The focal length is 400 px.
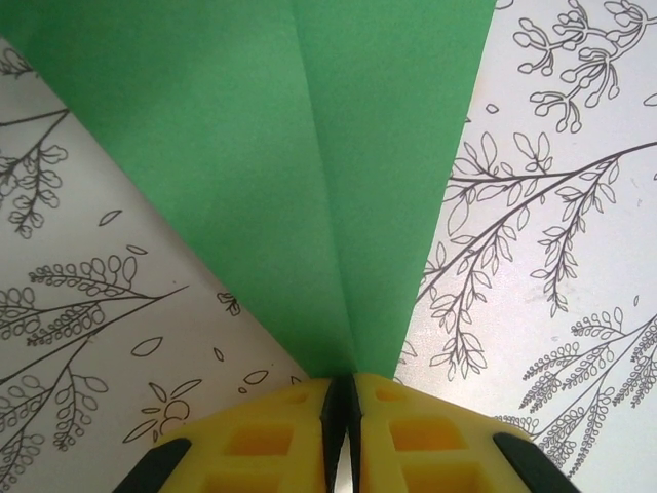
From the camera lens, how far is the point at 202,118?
8.0cm

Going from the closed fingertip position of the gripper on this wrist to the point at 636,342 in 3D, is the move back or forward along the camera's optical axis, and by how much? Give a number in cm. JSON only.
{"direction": "forward", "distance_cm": 1.8}

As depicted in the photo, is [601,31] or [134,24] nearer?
[134,24]

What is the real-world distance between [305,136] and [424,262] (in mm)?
40

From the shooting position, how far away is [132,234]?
0.262ft

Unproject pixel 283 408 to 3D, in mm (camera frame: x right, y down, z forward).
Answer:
(-9, 29, 73)

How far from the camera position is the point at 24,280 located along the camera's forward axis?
0.076 m

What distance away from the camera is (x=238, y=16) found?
79mm

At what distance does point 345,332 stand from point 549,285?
0.055 metres

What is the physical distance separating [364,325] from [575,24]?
0.089 meters

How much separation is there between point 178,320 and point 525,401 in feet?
0.294

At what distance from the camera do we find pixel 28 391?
79mm

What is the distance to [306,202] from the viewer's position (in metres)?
0.086

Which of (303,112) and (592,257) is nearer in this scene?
(303,112)

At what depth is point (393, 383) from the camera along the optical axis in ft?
0.269

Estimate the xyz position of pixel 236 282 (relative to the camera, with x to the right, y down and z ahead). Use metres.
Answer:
(-0.020, 0.008, 0.085)

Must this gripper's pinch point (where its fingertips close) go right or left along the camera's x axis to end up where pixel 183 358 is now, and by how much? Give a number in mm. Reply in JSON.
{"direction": "left", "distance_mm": 33}

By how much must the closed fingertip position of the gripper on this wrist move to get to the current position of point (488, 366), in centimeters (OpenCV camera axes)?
(3.8, -0.4, 0.8)

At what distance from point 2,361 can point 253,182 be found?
0.060 metres

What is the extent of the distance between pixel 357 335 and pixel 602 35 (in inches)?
3.75

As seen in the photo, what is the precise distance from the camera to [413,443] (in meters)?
0.070

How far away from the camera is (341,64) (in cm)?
8.5

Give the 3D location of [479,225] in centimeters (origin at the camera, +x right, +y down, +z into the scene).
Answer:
(3.6, -0.5, 9.7)

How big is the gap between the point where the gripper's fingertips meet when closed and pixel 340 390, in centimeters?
0.3
